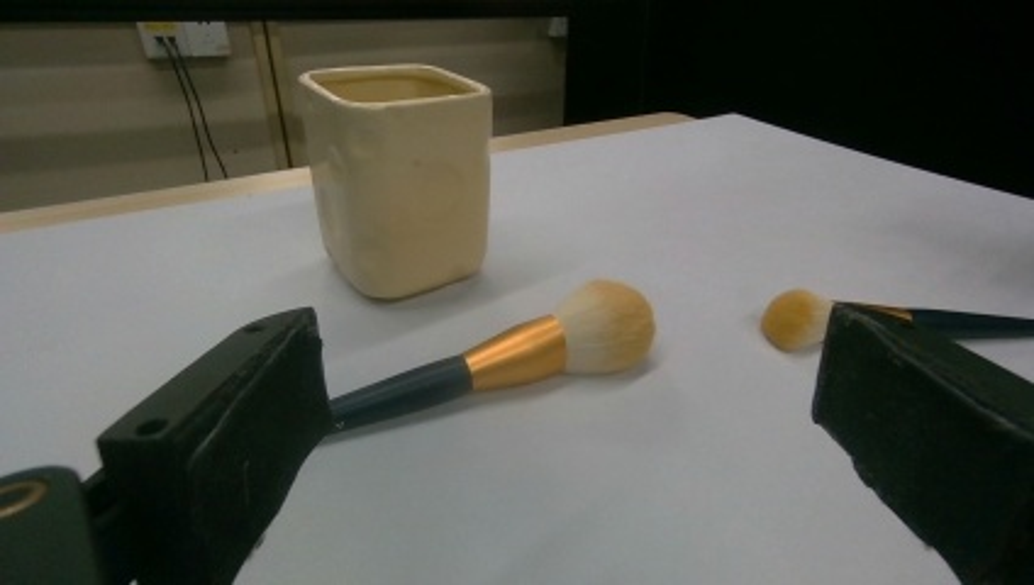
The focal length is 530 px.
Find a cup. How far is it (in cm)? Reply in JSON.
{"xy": [396, 118], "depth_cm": 23.8}
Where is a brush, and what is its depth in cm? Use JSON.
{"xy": [593, 337], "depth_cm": 24.0}
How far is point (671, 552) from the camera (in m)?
0.18
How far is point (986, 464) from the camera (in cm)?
5.8
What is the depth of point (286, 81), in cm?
137.5
